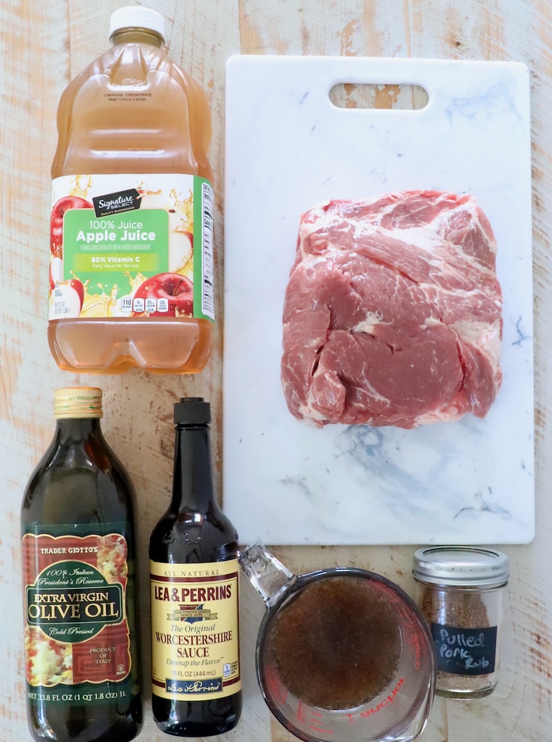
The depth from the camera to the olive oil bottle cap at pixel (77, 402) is 779 millimetres.
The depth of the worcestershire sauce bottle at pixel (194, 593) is 767 millimetres.
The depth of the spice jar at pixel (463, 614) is 799 millimetres.
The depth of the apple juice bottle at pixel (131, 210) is 800 millimetres.
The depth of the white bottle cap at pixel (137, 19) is 815 millimetres.
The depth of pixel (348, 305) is 821 millimetres.
